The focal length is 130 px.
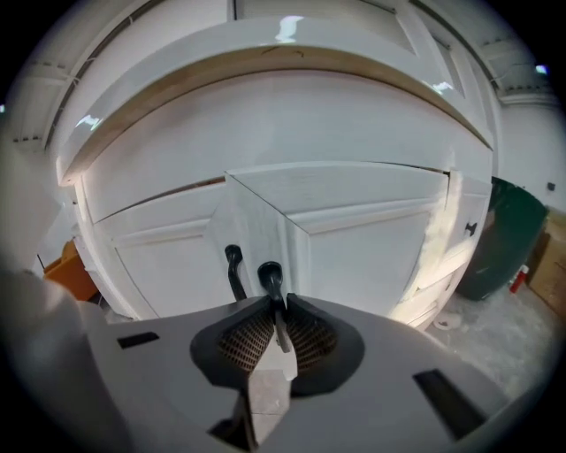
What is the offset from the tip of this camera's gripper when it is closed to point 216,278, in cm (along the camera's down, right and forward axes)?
(0.7, -7.3, 3.7)

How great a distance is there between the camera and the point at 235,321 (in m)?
0.06

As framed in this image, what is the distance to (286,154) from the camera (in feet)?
0.32

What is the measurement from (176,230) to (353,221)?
17.8cm

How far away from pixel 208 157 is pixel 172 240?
9.7 cm

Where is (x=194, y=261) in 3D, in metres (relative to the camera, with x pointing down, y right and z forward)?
(0.039, -0.102, 0.134)

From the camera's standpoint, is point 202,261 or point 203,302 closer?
point 202,261

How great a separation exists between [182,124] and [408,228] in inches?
10.08

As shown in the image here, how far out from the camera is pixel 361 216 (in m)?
0.12

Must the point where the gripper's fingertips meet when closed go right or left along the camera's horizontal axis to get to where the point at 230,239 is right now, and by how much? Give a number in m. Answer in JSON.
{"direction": "left", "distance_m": 0.047}

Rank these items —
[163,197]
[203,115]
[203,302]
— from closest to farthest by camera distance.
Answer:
[203,115], [163,197], [203,302]

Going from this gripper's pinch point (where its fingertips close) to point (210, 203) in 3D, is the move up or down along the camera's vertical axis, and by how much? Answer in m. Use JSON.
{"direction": "up", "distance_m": 0.075}

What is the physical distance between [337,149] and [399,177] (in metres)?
0.08

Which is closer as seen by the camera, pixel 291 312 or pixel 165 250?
pixel 291 312

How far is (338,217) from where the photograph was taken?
0.12m

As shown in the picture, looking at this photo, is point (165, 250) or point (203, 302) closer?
point (165, 250)

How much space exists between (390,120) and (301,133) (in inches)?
3.58

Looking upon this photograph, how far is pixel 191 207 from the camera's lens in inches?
4.35

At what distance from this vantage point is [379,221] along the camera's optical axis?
12.2 cm

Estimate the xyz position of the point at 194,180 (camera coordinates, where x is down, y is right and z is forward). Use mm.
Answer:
(-41, -78, 101)

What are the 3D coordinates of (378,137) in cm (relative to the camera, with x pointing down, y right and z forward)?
(-8.1, 8.5, 9.3)

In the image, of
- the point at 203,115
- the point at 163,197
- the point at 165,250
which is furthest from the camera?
the point at 165,250

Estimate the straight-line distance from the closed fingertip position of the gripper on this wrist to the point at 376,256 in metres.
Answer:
0.12

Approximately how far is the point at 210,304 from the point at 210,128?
211 mm

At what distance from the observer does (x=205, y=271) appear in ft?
0.46

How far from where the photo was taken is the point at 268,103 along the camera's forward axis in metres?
0.08

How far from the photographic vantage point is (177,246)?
0.12 metres
